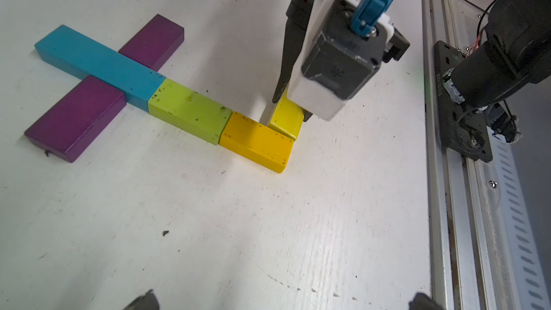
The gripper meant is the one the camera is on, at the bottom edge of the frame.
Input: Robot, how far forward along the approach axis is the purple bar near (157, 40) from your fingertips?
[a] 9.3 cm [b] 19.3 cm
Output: b
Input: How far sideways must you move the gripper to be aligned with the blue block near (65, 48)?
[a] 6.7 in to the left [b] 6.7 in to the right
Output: a
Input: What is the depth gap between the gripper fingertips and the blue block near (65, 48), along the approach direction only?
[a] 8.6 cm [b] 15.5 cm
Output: b
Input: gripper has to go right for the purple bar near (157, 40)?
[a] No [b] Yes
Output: a
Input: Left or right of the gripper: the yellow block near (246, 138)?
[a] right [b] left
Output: b
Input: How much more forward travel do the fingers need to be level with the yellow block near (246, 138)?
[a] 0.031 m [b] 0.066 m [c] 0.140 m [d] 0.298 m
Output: c
